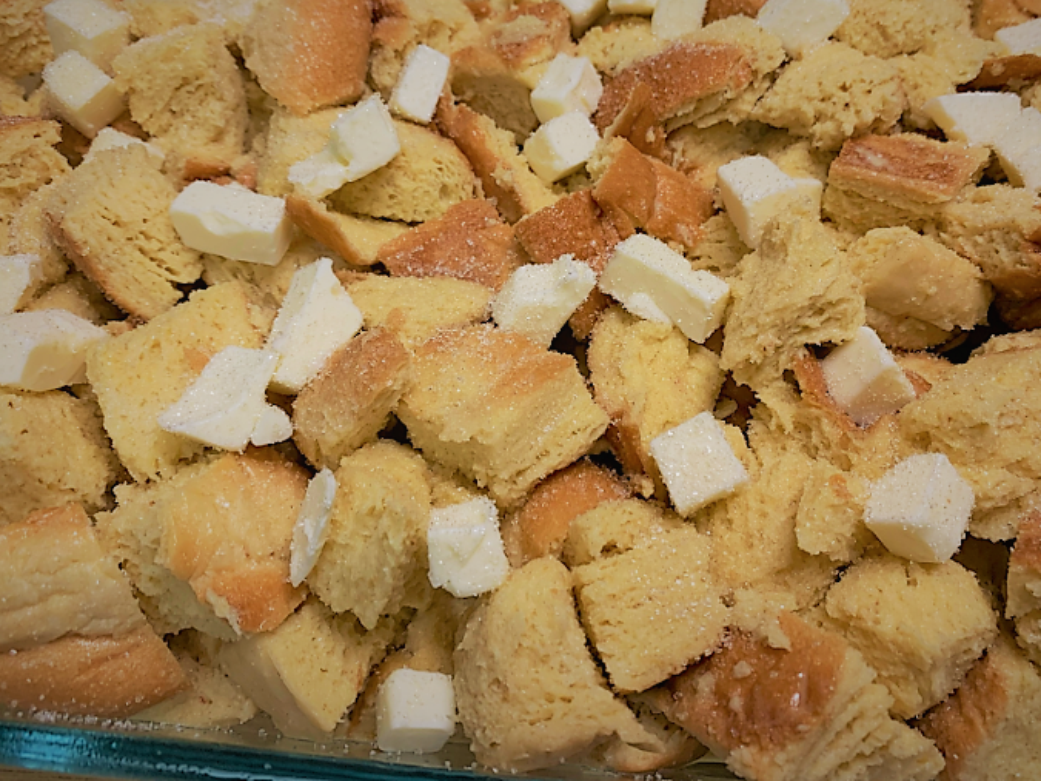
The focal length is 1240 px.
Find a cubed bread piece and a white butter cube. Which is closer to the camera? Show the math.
Cubed bread piece: pixel (533, 677), depth ≈ 25.4 cm
White butter cube: pixel (311, 325), depth ≈ 29.0 cm
Compare the depths: 25.4 < 29.0
Answer: cubed bread piece
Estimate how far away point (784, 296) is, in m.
0.28
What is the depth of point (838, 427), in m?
0.28
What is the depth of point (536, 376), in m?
0.28
